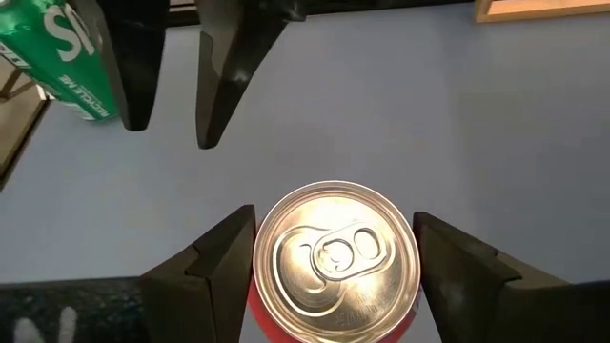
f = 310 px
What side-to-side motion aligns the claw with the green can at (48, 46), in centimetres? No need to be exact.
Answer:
With respect to the gripper tips, the lateral displacement of the green can at (48, 46) is 21 cm to the left.
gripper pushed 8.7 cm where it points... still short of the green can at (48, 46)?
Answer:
yes
